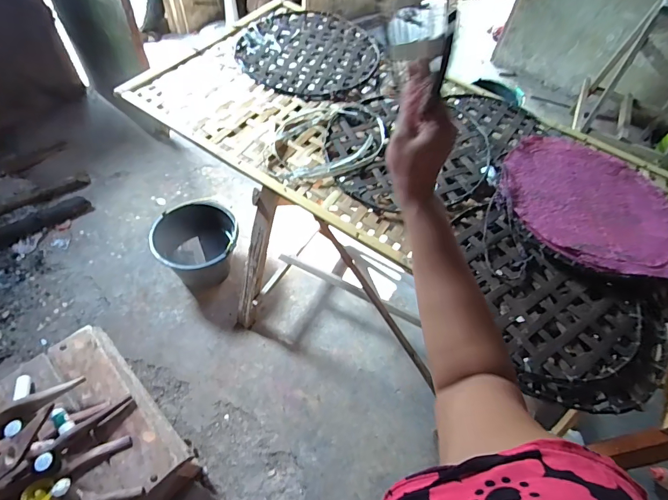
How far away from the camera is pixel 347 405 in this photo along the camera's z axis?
1461 millimetres

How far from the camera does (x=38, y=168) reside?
6.789ft

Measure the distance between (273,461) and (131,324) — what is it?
0.771 meters

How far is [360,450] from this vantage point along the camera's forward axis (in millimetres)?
1385

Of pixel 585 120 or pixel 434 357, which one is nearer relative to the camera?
pixel 434 357

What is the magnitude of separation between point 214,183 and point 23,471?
142.2 centimetres

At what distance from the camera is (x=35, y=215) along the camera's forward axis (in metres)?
1.838

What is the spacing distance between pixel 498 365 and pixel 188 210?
155.3 centimetres

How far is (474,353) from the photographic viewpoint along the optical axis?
37.9 cm

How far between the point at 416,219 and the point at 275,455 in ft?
4.027

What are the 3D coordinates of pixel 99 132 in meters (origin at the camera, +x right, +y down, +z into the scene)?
(-1.309, -0.658, 2.205)

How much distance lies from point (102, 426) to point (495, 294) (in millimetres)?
1062

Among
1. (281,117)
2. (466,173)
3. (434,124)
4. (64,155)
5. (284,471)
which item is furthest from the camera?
(64,155)

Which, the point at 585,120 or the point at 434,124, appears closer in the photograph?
the point at 434,124

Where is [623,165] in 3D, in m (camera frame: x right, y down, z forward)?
(0.663, -0.194, 0.876)

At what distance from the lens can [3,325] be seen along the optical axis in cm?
156.2

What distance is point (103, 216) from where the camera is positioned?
187.9cm

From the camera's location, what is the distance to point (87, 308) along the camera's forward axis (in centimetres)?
161.5

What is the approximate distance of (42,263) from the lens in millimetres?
1725

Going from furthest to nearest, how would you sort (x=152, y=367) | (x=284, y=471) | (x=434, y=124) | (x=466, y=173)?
(x=152, y=367), (x=284, y=471), (x=466, y=173), (x=434, y=124)

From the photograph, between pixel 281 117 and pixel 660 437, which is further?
pixel 281 117

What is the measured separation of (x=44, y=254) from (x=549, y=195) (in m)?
1.976

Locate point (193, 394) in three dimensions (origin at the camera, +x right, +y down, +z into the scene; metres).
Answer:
(-0.510, 0.524, 1.437)
